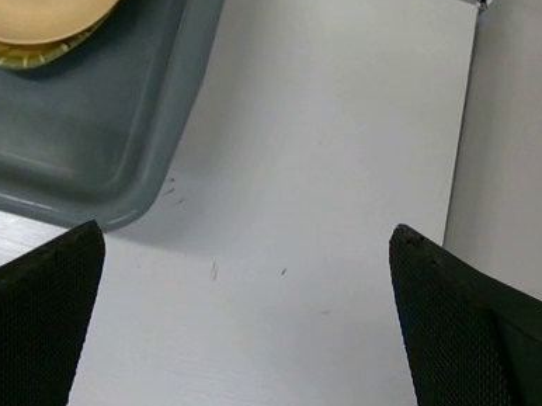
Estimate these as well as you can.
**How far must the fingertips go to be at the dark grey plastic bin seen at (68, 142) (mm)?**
413 millimeters.

